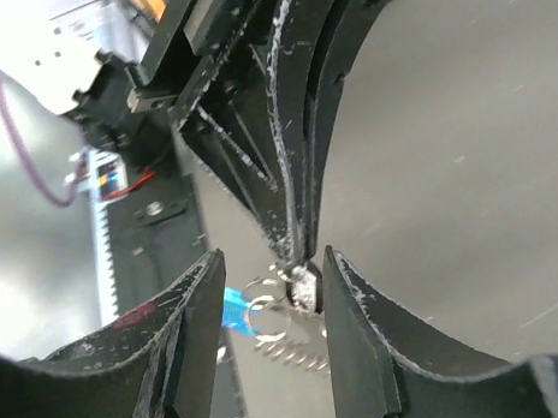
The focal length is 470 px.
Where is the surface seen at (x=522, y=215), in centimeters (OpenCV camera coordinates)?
(23.8, 0.6, 45.4)

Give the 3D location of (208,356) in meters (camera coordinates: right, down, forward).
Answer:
(-0.017, 0.037, 0.119)

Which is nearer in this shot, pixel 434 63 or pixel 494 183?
pixel 494 183

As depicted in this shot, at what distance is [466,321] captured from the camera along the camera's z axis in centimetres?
43.2

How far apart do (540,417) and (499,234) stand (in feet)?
1.523

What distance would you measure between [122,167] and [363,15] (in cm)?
48.1

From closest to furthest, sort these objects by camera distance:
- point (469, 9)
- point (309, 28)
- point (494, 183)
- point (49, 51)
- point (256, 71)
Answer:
point (309, 28)
point (256, 71)
point (49, 51)
point (494, 183)
point (469, 9)

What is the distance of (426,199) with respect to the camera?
48.4 centimetres

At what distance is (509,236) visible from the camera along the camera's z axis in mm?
450

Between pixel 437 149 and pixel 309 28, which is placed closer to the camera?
pixel 309 28

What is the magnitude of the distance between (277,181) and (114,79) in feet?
1.089

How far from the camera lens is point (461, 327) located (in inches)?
16.99

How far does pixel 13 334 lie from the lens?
540mm

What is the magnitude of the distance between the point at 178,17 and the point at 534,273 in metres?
0.403

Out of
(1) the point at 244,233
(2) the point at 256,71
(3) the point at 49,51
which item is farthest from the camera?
(1) the point at 244,233

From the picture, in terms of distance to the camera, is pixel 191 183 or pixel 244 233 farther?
pixel 191 183

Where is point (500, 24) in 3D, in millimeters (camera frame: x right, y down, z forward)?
(260, -216, 538)

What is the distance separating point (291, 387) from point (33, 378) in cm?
43.8

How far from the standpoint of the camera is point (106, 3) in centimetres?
71.7

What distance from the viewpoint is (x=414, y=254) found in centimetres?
46.6

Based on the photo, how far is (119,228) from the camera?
1.828 ft

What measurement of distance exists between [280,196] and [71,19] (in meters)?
0.680

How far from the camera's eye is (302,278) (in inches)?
8.42
